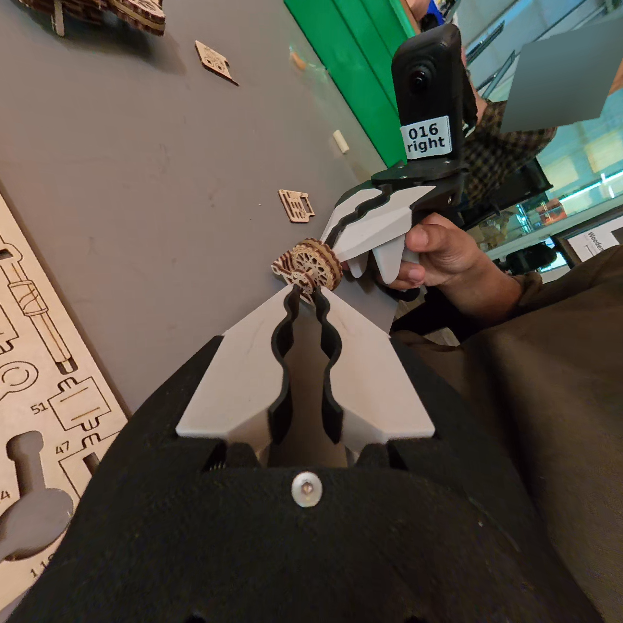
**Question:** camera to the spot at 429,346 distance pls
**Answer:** The camera sees the spot at 429,346 at a depth of 31.4 centimeters.

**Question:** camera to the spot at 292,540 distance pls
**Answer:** The camera sees the spot at 292,540 at a depth of 4.4 centimeters.

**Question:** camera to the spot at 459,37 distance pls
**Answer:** The camera sees the spot at 459,37 at a depth of 17.4 centimeters.

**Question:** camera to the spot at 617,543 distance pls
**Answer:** The camera sees the spot at 617,543 at a depth of 12.7 centimeters.

